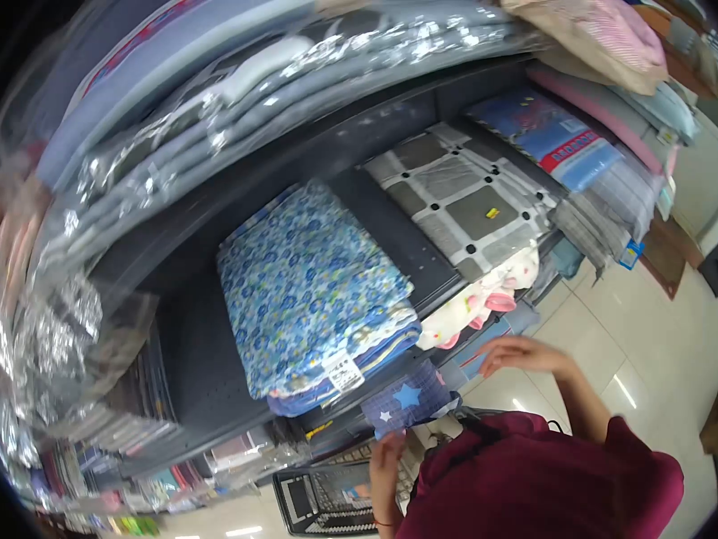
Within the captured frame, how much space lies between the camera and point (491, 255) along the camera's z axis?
384mm

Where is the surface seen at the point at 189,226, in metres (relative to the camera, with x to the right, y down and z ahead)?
(-0.087, -0.022, 0.121)

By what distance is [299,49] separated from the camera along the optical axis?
0.226ft

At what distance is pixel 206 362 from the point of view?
0.451 m

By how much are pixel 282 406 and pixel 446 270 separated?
0.310 m

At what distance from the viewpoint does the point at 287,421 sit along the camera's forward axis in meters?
0.618

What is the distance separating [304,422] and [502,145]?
2.703ft

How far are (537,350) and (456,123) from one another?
507 millimetres

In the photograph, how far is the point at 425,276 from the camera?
1.348ft

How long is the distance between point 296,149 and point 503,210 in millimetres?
396

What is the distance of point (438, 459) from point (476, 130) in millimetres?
722

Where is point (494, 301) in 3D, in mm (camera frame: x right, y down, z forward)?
(356, 85, 661)

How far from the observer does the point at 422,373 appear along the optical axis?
799mm

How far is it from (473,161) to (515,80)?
15.29 inches

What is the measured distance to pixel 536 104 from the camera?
1.602 ft

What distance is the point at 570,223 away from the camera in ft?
2.127

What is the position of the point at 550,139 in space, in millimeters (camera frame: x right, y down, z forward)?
(411, -281, 436)

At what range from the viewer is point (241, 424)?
377 millimetres
